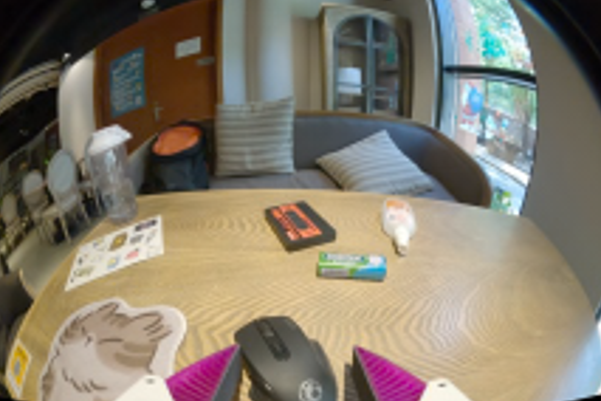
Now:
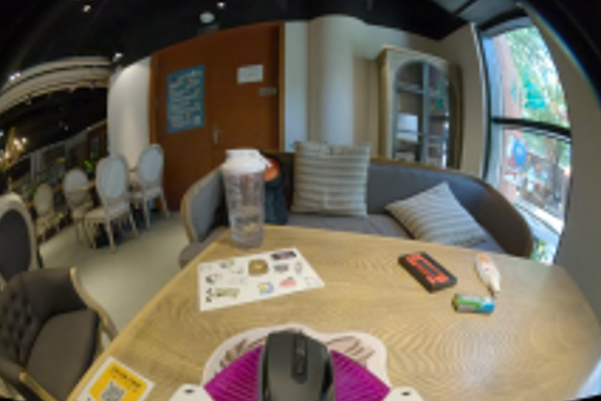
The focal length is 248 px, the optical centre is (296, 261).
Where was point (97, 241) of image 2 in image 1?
[55, 237]
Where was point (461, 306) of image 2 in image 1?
[324, 270]
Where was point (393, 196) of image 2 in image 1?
[324, 148]
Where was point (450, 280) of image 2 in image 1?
[322, 235]
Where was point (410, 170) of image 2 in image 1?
[342, 120]
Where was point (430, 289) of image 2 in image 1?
[289, 248]
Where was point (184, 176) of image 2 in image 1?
hidden
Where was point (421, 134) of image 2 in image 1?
[365, 86]
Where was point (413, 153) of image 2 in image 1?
[359, 107]
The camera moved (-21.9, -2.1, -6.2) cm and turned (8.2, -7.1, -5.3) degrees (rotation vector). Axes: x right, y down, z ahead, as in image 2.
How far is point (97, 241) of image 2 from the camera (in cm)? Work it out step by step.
Match in image 1: (55, 237)
Lens distortion: too large to triangulate
Depth by eye ≈ 231.3 cm
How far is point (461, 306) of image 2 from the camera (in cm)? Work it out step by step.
Match in image 1: (324, 270)
Lens distortion: too large to triangulate
Depth by eye ≈ 35.6 cm
